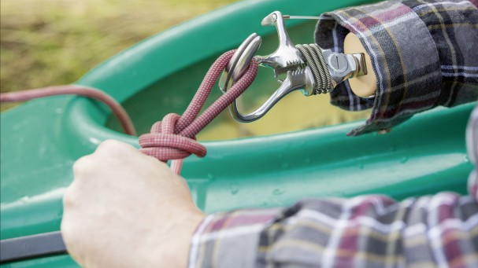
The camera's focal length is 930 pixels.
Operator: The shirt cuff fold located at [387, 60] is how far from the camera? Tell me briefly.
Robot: It's about 29.5 inches away.
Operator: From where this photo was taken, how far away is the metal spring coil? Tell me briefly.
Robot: I'd estimate 28.3 inches.
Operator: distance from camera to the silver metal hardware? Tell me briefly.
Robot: Estimated at 27.9 inches.
